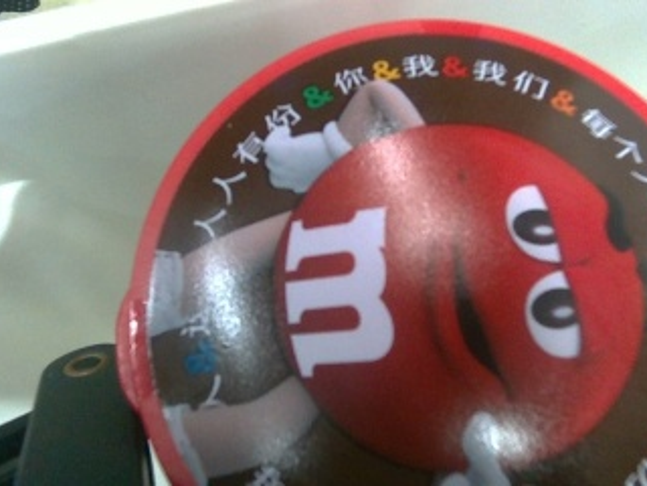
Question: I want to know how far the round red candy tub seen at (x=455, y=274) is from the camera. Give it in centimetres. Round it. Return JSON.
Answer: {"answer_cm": 4}

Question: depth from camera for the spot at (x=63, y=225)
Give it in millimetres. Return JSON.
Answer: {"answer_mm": 88}

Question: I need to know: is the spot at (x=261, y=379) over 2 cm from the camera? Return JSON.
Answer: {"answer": true}

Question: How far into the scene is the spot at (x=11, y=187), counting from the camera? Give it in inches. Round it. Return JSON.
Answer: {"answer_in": 3}

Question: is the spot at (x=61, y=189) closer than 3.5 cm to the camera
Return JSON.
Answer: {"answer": false}

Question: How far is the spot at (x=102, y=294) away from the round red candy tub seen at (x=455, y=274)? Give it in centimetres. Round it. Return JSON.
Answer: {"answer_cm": 9}

